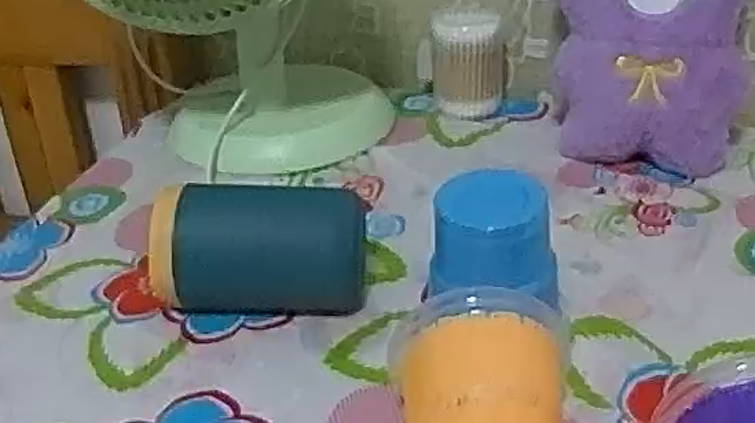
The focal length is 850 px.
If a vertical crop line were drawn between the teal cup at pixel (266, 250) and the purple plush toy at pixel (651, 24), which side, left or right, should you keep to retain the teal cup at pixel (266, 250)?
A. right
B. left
B

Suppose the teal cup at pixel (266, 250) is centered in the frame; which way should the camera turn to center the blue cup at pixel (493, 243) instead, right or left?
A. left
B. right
B

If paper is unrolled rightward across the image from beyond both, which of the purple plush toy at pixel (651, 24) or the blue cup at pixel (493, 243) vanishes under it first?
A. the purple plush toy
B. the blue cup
B

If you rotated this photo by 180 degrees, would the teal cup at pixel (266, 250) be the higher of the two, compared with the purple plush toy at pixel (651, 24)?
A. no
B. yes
B

